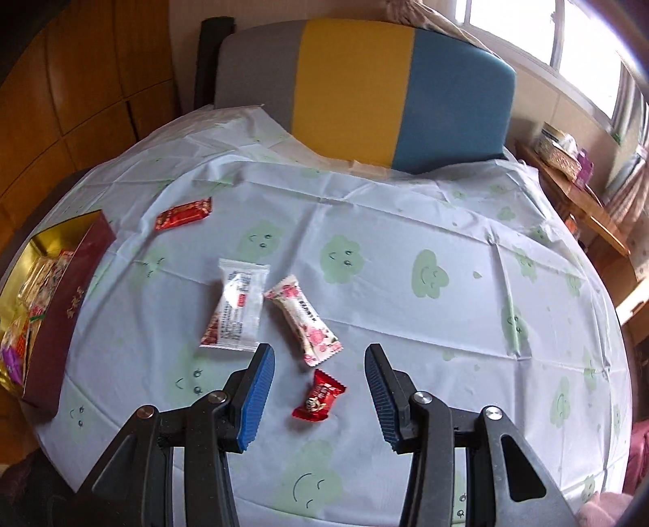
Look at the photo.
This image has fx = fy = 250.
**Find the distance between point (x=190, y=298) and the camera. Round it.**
22 centimeters.

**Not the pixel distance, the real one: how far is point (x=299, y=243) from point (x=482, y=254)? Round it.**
23 centimeters.

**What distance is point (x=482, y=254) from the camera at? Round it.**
27 centimeters.

